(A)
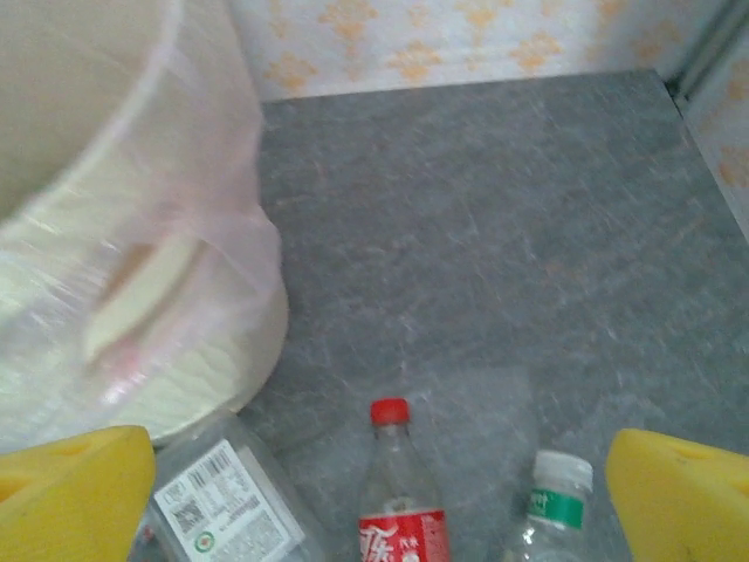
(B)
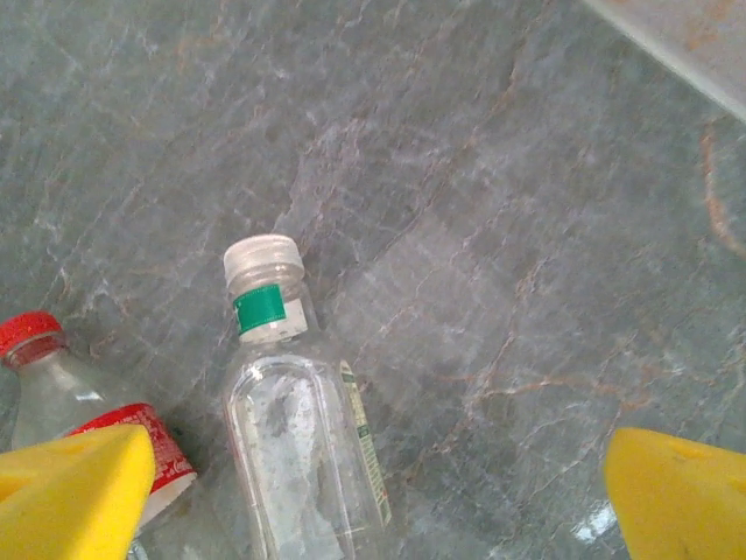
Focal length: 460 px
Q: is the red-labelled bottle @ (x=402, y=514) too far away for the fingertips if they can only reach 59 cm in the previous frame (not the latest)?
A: no
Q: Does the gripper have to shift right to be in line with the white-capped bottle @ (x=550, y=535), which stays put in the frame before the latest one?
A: yes
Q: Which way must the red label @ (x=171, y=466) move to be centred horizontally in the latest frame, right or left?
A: right
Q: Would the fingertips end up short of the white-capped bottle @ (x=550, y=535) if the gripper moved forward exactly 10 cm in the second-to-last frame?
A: yes
